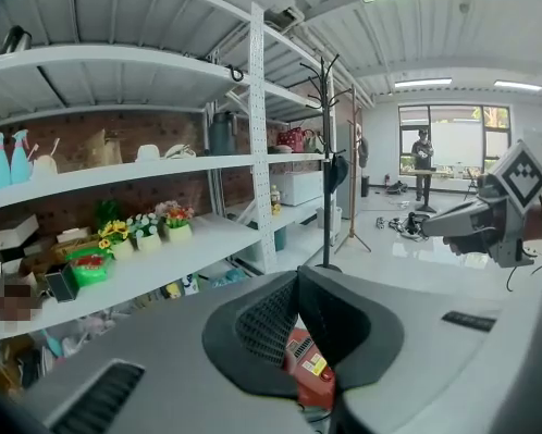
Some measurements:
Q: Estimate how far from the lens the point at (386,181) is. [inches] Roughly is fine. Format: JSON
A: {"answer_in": 154}
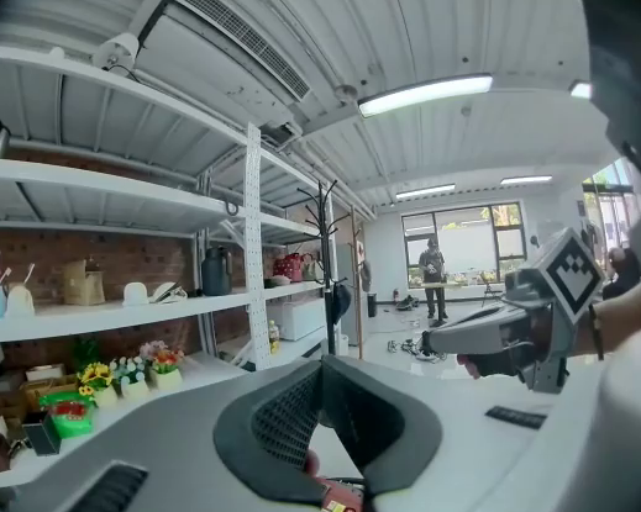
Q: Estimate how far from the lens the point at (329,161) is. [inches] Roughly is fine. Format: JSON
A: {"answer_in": 111}
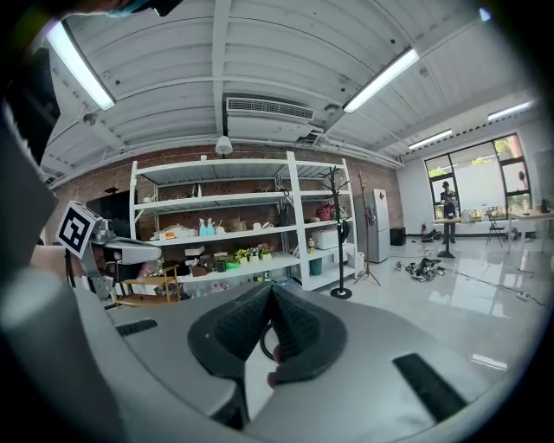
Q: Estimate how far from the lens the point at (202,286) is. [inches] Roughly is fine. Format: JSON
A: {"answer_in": 68}
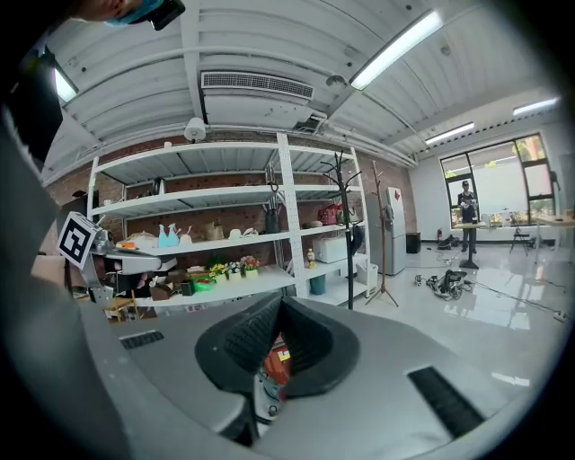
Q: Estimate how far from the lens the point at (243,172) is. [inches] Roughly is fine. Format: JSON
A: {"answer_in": 63}
